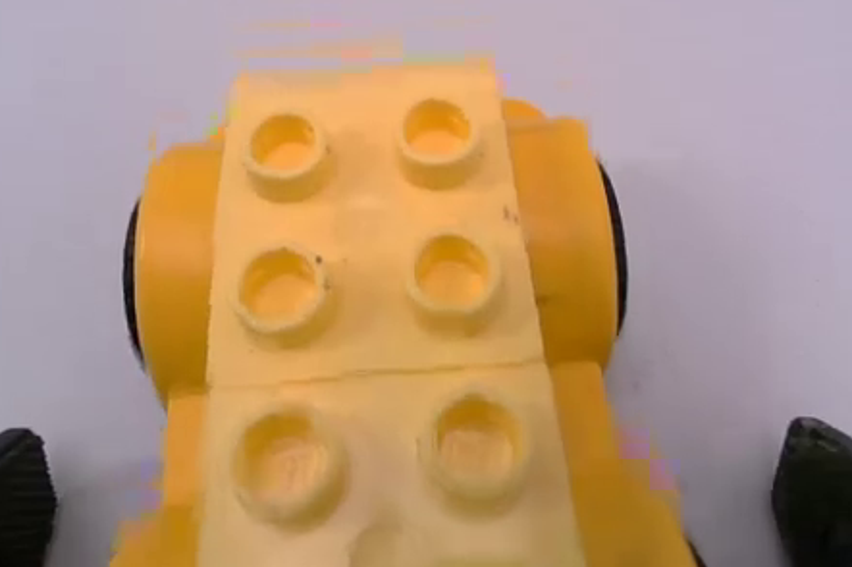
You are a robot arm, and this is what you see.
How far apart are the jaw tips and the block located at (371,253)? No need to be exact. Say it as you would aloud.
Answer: Three centimetres.
